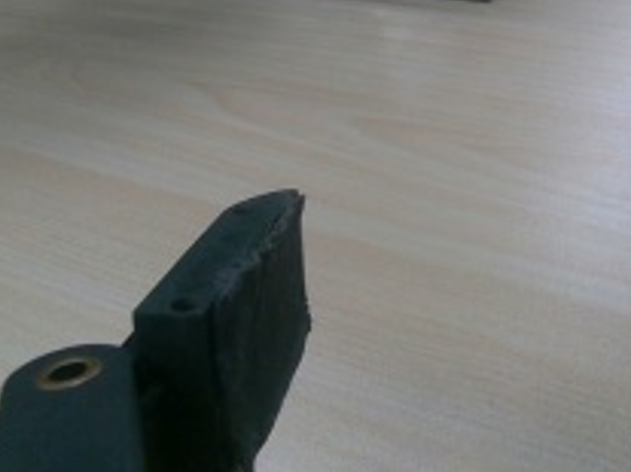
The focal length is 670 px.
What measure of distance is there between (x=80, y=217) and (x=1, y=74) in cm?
13.8

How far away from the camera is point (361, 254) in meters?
0.20

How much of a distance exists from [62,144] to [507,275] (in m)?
0.18

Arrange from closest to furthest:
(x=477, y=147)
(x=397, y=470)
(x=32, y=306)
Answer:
1. (x=397, y=470)
2. (x=32, y=306)
3. (x=477, y=147)

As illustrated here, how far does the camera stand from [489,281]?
0.617ft

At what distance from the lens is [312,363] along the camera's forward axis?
17.6cm

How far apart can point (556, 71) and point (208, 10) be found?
0.647 ft

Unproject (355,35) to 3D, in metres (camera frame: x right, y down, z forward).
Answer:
(0.021, -0.102, 0.331)

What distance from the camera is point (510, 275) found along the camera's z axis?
7.43 inches

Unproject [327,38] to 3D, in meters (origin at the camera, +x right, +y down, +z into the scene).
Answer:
(0.007, -0.099, 0.330)

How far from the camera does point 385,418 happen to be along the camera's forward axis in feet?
0.53

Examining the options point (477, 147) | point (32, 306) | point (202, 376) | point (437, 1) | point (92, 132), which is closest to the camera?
point (202, 376)

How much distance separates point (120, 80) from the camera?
31.9 centimetres

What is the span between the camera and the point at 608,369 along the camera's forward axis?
15.9 cm

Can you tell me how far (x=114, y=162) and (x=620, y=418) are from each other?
0.20 m

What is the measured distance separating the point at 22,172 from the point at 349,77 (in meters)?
0.13

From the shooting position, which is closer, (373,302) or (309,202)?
(373,302)

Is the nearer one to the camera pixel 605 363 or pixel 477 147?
pixel 605 363

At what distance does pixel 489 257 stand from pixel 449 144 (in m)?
0.06

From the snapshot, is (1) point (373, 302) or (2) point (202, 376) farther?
(1) point (373, 302)

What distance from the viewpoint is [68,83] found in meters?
0.32

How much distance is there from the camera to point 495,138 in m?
0.24

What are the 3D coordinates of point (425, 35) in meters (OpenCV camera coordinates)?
(0.055, -0.101, 0.323)
